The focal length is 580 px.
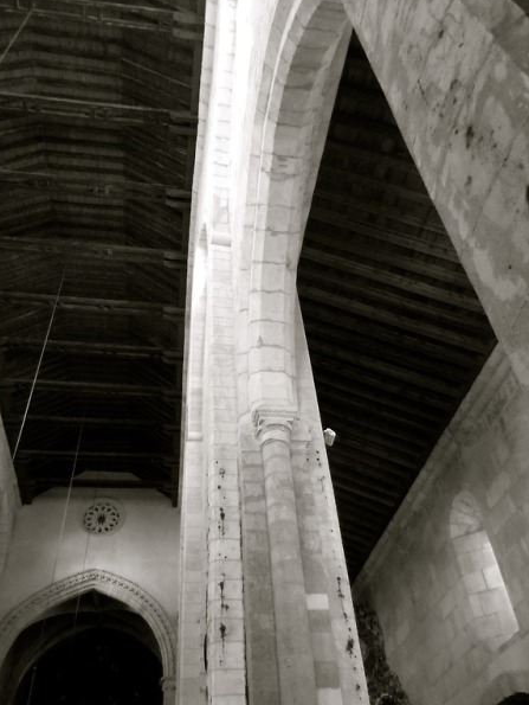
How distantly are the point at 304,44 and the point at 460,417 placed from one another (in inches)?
196

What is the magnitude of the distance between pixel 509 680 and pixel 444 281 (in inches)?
173

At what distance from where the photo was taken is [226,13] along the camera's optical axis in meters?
6.79

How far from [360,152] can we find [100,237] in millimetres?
6567

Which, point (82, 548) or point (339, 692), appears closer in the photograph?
point (339, 692)

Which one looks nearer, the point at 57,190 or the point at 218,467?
the point at 218,467

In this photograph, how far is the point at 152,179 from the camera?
9924 mm

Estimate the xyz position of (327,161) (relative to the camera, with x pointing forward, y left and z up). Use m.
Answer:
(6.06, -0.65, 1.97)

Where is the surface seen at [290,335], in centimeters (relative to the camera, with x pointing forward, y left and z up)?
(458, -20, 13)

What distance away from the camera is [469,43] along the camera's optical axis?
128cm

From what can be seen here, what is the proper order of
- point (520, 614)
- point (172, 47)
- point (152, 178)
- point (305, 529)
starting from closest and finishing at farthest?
point (305, 529) < point (520, 614) < point (172, 47) < point (152, 178)

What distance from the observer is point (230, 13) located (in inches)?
267

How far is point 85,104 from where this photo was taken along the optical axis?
8.37m

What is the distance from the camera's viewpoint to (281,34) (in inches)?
158

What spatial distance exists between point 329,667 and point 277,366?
205 centimetres

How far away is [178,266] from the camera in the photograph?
33.5ft

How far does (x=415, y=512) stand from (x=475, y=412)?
8.31 ft

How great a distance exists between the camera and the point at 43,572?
41.5ft

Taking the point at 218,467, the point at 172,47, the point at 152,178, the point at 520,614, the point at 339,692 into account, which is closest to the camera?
the point at 339,692

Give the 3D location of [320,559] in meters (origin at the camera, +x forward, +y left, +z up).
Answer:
(3.34, -0.32, -1.19)

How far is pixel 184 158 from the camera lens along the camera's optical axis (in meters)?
9.27

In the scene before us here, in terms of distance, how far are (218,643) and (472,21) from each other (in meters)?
3.48

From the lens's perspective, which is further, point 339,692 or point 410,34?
point 339,692
